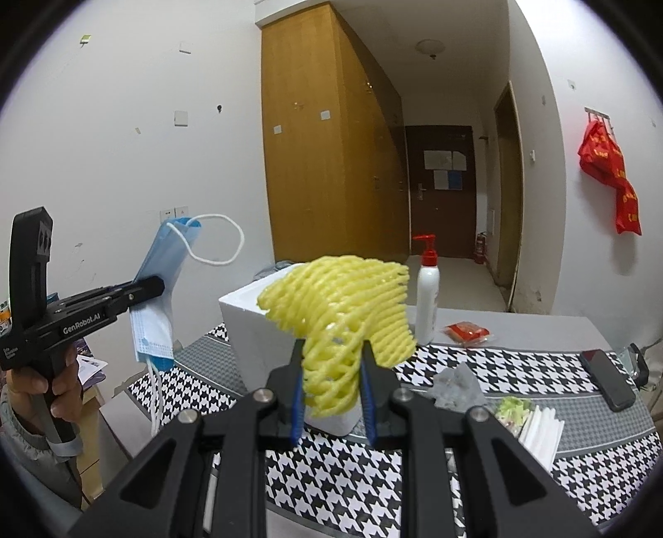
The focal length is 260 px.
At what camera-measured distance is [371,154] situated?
184.4cm

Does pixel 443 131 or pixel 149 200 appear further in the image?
pixel 443 131

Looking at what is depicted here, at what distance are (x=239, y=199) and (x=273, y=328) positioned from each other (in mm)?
1406

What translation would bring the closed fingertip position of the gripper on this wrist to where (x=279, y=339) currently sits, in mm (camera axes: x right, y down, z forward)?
(-56, 24, 125)

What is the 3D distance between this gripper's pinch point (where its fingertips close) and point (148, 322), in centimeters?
15.8

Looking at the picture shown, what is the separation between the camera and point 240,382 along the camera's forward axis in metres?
0.38

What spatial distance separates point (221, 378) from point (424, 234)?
12.462ft

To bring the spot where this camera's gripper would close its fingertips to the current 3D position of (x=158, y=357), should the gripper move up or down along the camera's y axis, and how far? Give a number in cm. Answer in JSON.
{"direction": "down", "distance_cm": 2.1}

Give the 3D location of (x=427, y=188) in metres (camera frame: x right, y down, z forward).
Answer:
(1.434, -1.403, 3.433)

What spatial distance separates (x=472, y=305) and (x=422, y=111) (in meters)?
2.93

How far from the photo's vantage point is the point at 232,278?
57.18 inches

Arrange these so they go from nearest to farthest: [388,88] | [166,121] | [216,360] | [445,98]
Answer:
[216,360], [166,121], [388,88], [445,98]

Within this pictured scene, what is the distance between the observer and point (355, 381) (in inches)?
4.11

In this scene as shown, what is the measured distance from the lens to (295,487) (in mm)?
204

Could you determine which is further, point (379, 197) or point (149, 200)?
point (379, 197)

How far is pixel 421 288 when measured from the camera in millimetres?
408

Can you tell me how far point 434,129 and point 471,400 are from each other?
3.92m

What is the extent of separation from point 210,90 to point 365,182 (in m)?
1.26

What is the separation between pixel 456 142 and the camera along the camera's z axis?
9.815 feet

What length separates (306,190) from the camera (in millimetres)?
1539

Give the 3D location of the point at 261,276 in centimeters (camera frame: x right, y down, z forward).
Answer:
(-45.9, -3.3, 161.9)

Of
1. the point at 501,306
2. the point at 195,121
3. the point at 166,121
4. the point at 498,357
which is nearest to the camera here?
the point at 498,357

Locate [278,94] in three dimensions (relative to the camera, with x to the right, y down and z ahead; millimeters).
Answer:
(-364, -1275, 1360)

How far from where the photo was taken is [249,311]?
10.43 inches

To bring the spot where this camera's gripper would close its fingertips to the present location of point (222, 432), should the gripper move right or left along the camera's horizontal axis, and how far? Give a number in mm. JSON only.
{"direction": "left", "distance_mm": 34}

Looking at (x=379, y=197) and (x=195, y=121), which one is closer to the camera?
(x=195, y=121)

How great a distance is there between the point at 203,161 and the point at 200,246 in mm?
469
